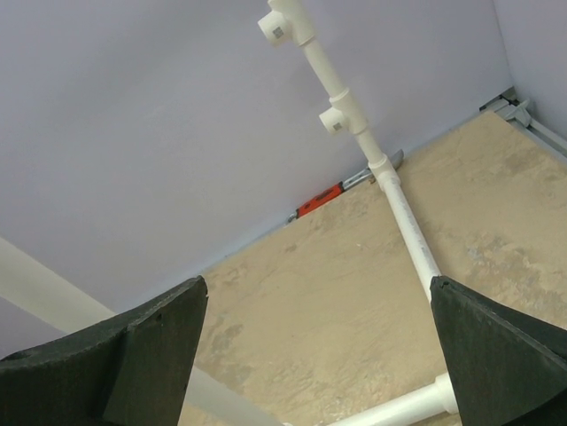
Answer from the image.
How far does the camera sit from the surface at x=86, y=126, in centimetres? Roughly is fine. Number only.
64

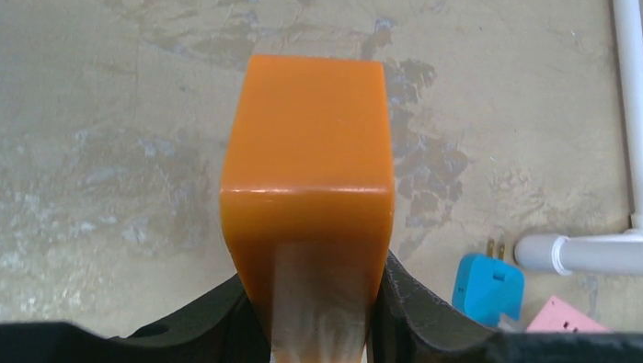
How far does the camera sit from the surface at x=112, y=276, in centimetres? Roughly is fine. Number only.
24

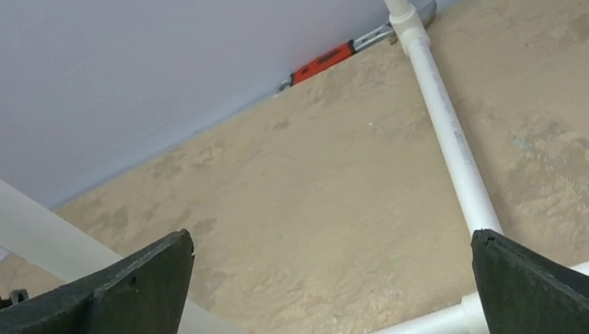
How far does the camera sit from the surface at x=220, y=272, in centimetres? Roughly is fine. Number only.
53

